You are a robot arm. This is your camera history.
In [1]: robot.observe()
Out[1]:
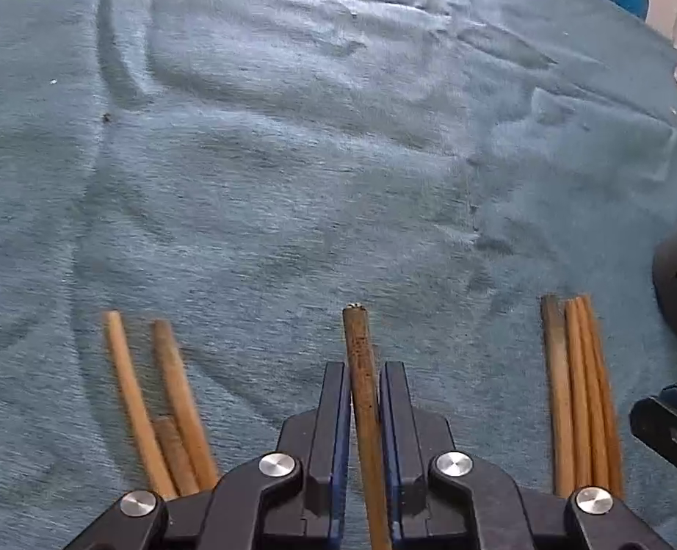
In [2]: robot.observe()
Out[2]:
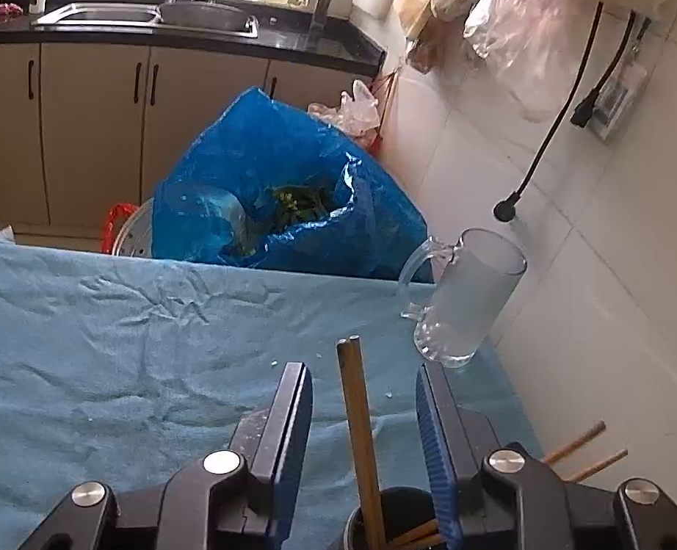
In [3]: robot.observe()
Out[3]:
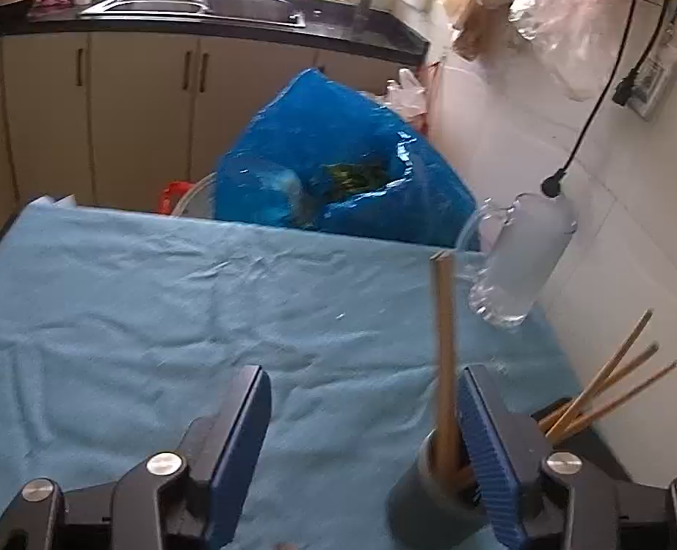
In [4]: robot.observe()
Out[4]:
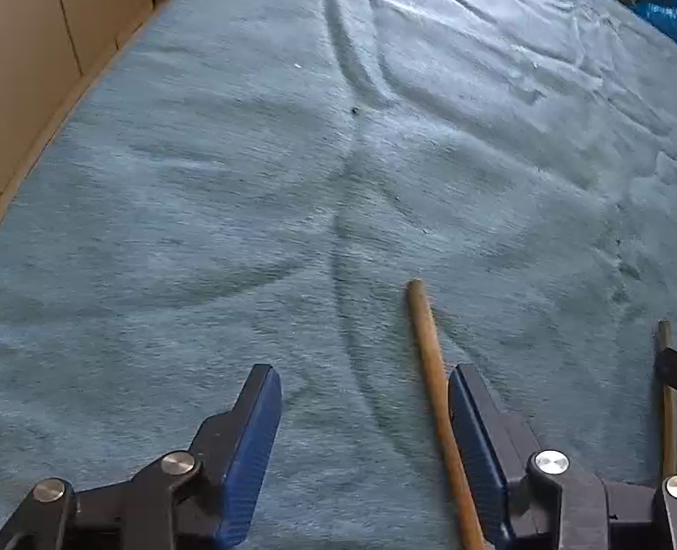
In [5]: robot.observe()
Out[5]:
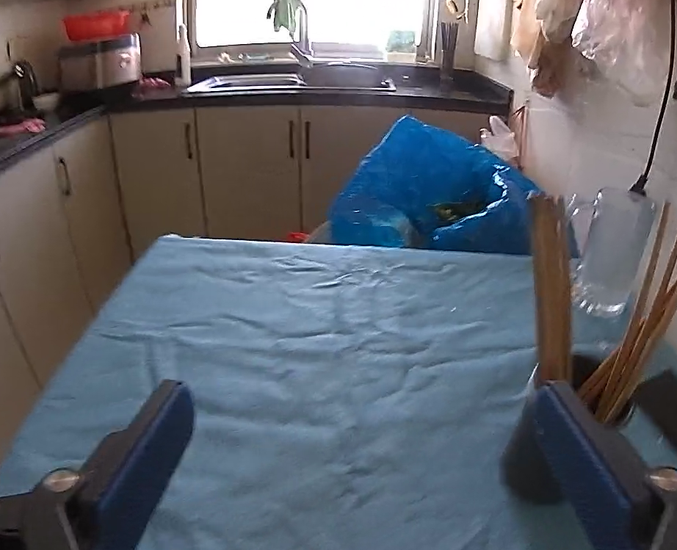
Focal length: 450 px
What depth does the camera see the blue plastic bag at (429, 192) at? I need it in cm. 87.9 cm.
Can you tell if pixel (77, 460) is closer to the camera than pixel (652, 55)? Yes.
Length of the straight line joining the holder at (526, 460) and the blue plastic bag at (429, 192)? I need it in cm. 66.2 cm.
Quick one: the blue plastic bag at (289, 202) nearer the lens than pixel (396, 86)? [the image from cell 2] Yes.
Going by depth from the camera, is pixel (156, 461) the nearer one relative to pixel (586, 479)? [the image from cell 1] Yes.
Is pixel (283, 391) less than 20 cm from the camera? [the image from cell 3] No.
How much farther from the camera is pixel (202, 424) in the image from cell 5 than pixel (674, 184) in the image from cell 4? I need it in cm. 10.1 cm.
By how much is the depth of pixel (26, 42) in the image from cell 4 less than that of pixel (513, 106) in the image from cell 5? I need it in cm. 62.8 cm.
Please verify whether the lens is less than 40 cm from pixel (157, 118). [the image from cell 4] Yes.
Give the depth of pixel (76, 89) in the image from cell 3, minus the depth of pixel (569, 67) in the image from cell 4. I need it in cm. 92.3 cm.
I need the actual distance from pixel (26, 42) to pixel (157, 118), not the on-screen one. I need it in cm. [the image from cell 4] 88.8 cm.
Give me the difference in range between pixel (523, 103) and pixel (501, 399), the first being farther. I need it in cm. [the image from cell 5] 84.5 cm.
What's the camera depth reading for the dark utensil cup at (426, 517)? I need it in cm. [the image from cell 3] 27.1 cm.
